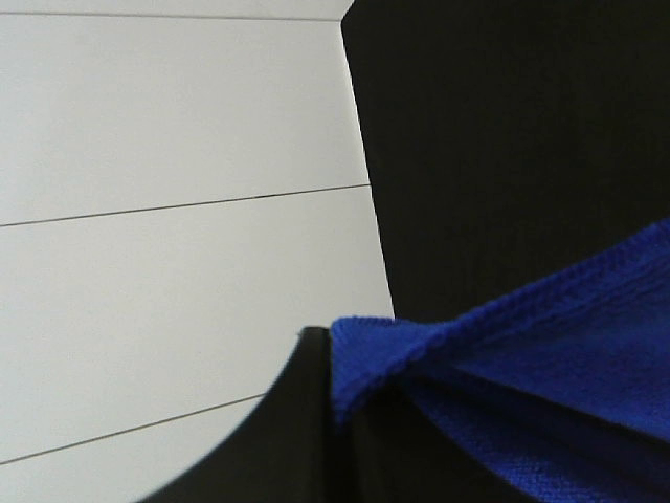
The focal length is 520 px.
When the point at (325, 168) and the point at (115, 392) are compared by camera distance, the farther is the point at (325, 168).
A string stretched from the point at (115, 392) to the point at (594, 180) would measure 32.6 in.
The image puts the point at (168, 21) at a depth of 42.0 in.
